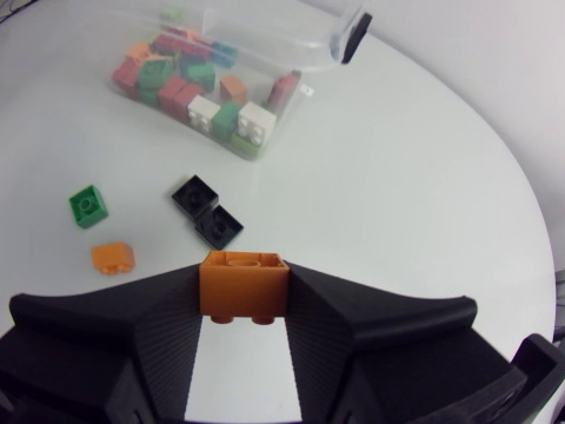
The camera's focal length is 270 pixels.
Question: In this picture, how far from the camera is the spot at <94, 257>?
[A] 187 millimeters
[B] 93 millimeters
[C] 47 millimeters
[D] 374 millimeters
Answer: A

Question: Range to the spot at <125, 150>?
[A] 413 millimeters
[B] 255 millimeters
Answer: B

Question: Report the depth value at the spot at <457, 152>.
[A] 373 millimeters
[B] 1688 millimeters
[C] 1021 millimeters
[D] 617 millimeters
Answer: A

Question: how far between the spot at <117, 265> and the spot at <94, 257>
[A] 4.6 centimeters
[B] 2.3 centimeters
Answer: B

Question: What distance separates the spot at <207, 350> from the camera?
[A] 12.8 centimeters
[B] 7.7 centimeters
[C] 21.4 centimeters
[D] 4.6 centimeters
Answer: C

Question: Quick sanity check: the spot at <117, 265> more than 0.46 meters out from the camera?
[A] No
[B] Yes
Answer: A

